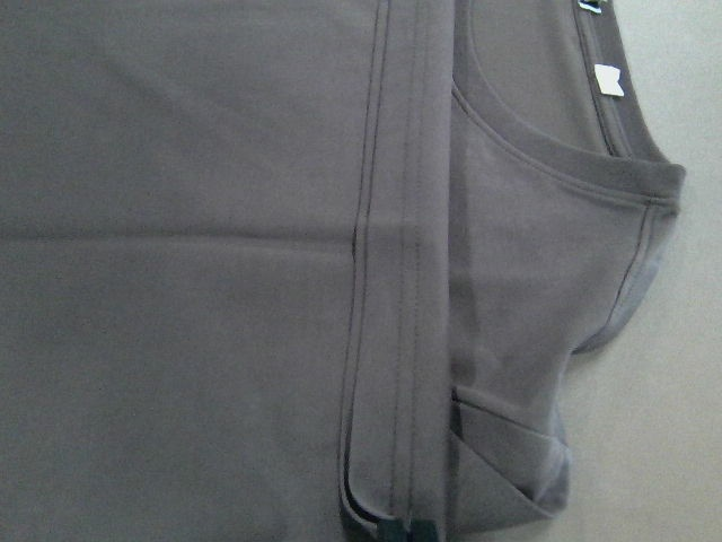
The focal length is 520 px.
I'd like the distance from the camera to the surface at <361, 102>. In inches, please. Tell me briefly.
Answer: 9.7 inches from the camera.
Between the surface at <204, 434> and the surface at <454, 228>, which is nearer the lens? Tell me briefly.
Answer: The surface at <204, 434>, it seems.
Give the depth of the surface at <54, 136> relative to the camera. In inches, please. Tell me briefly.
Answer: Estimated at 8.8 inches.
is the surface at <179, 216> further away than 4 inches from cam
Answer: Yep
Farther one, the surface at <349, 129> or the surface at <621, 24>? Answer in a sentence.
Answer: The surface at <621, 24> is farther.
